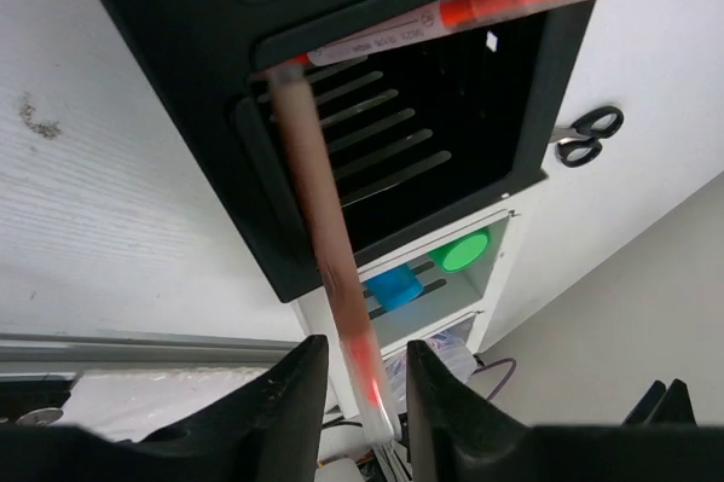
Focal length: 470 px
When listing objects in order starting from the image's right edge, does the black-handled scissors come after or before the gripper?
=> Before.
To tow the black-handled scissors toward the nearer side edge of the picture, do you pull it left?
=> No.
